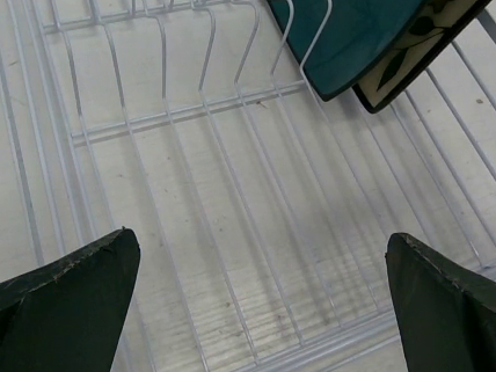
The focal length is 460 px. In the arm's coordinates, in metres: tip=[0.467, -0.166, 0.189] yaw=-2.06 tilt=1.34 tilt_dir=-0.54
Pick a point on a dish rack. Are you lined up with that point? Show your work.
Dish rack: at (165, 116)
Spot straight below the gripper: (221, 328)
Gap right in the image ≈ -0.054 m
Gap up in the image ≈ 0.159 m
Image right, in the arm's axes = (cos(yaw), sin(yaw)) = (cos(-2.06), sin(-2.06)) = (-0.470, -0.883)
Image up, in the arm's axes = (-sin(yaw), cos(yaw)) = (0.883, -0.470)
Move = gap right × image right + gap up × image up = -0.054 × (-0.470, -0.883) + 0.159 × (0.883, -0.470) = (0.166, -0.027) m
New position = tip + move = (0.467, -0.166) + (0.166, -0.027) = (0.633, -0.193) m
Length of the move = √(0.166² + (-0.027)²) = 0.168 m
Lined up (within 0.02 m)? 0.168 ≥ 0.02, so no
